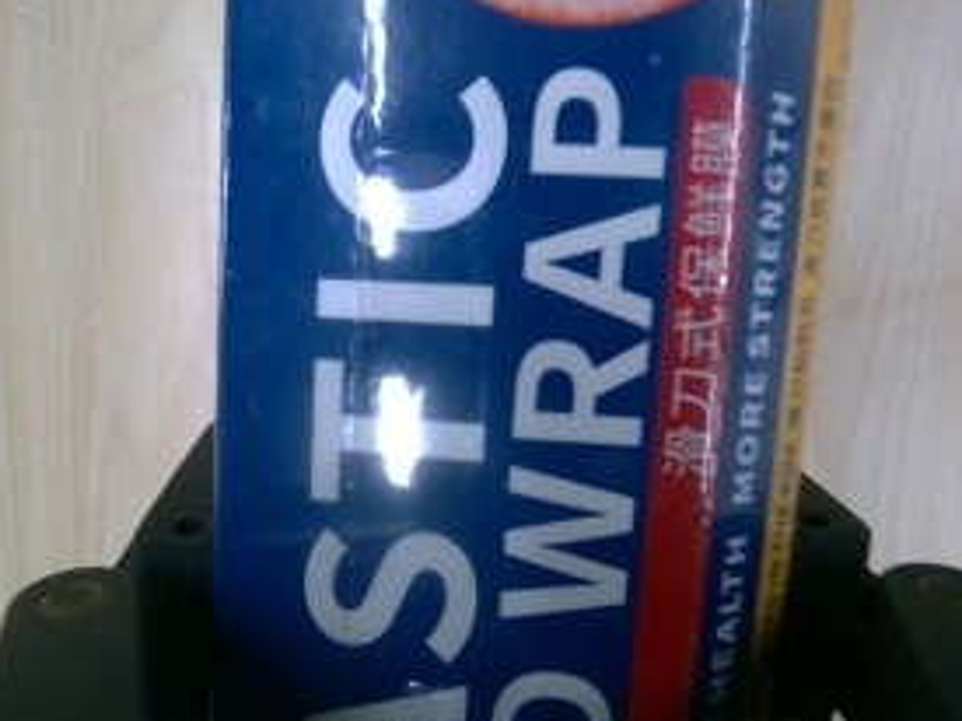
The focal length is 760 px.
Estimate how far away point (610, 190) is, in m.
0.062
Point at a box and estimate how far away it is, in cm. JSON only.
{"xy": [533, 159], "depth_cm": 6.2}
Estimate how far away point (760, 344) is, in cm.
6.4
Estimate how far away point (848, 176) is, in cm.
18.7
